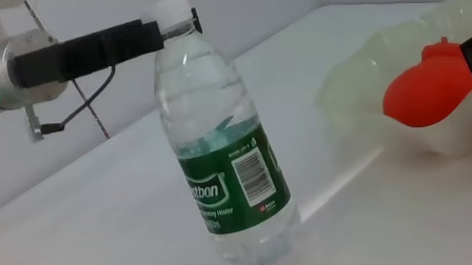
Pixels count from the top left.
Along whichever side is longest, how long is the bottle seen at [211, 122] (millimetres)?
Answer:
Around 178mm, longest side.
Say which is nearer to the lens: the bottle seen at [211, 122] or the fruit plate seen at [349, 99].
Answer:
The bottle, I think.
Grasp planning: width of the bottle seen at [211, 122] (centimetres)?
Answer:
Approximately 5.5cm.
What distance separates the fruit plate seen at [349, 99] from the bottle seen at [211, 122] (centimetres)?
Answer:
Close to 19.8cm.
